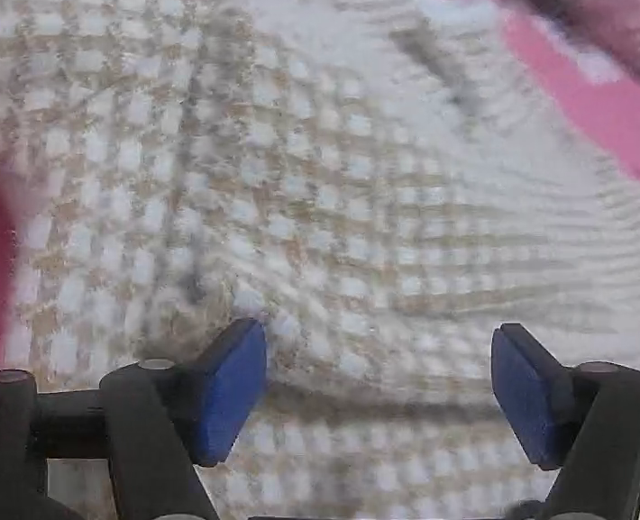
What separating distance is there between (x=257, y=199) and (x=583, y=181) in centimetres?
30.3

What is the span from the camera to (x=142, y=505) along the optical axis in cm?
7.1

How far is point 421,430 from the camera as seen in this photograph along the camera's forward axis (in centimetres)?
21.5

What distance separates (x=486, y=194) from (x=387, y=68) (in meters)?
0.105

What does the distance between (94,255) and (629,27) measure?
0.855m

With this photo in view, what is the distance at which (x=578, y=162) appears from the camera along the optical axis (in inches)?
17.73

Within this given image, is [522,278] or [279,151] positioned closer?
[279,151]

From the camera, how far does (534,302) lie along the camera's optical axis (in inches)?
11.00

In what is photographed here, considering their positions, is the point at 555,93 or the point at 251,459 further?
the point at 555,93

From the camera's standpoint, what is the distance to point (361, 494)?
0.188 meters

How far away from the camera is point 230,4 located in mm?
210

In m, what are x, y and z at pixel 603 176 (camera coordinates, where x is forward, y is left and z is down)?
(0.465, -0.208, -0.059)

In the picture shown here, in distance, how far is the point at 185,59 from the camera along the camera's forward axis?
191 mm

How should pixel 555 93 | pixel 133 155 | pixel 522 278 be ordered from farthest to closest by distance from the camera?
1. pixel 555 93
2. pixel 522 278
3. pixel 133 155

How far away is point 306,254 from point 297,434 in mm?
55

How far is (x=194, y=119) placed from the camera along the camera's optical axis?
18.9 cm

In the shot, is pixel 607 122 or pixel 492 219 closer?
pixel 492 219

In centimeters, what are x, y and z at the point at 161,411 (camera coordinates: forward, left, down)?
(9.1, 2.2, 2.1)

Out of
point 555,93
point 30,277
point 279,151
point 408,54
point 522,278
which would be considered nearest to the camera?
point 30,277

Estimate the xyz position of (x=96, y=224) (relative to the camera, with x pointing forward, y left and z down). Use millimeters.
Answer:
(162, 55, -8)

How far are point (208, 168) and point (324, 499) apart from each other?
9.8cm

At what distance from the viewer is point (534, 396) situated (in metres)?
0.107

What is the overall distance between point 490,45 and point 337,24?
14.6 cm
